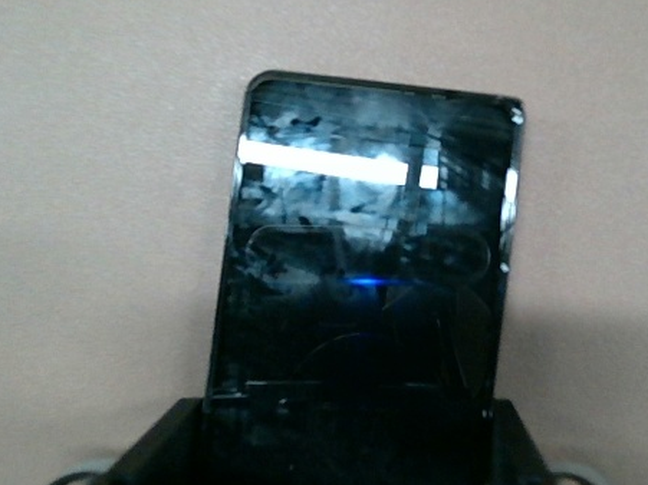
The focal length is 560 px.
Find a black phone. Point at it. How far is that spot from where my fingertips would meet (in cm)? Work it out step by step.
Where the fingertips would meet: pixel (349, 417), depth: about 16.4 cm
Black phone: pixel (374, 207), depth: about 14.0 cm
Ahead = object depth - fingertip depth = 14.0 - 16.4 = -2.4 cm
Right of the fingertips: about 0.8 cm
Down from the fingertips: about -6.2 cm
Distance = sqrt(ahead^2 + right^2 + down^2) = sqrt((-2.4)^2 + 0.8^2 + (-6.2)^2) = 6.7 cm
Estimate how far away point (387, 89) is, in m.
0.142
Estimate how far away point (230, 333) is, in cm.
13.7
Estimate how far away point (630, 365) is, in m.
0.152
